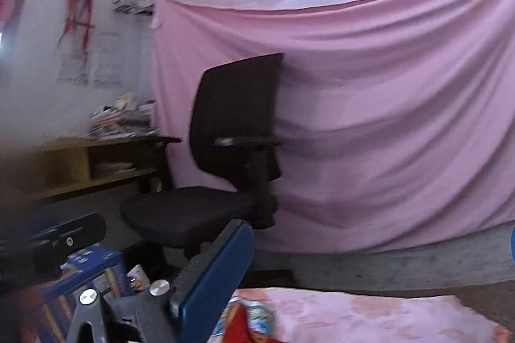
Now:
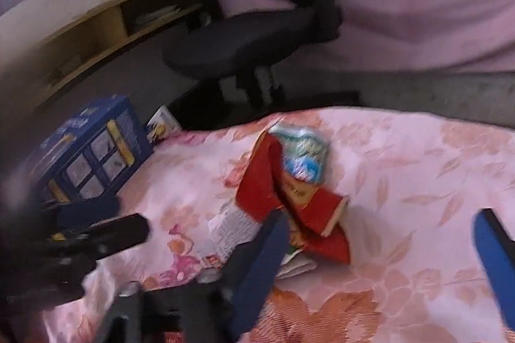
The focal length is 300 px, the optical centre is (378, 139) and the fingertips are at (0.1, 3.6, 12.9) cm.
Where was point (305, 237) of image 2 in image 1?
out of view
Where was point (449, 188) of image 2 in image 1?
[355, 338]
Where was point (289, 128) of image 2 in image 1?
[244, 299]
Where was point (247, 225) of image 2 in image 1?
out of view
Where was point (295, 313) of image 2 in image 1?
out of view
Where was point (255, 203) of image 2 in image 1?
[235, 341]
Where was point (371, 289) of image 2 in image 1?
out of view
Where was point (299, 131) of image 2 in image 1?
[252, 302]
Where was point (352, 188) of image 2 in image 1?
[291, 339]
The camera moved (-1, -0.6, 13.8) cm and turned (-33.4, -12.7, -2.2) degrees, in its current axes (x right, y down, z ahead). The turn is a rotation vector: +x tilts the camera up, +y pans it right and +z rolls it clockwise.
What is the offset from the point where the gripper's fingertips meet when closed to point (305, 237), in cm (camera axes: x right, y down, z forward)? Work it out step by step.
Same point in image 1: out of view, so can't triangulate
Depth by eye ≈ 15.8 cm
Right of the camera ≈ -4.1 cm
Down from the camera ≈ 5.5 cm
From the fingertips = (right, down, depth) - fingertips = (-4.1, 5.5, 15.8) - (0.1, 3.6, 12.9) = (-4.2, 1.9, 2.9) cm
Between the fingers? no
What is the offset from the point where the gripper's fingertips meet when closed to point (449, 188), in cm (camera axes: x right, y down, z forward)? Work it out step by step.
Same point in image 1: (355, 338)
Lens distortion: too large to triangulate
Depth by eye ≈ 21.9 cm
Right of the camera ≈ 5.3 cm
Down from the camera ≈ 3.7 cm
From the fingertips = (right, down, depth) - fingertips = (5.3, 3.7, 21.9) - (0.1, 3.6, 12.9) = (5.2, 0.1, 9.0) cm
Between the fingers? no
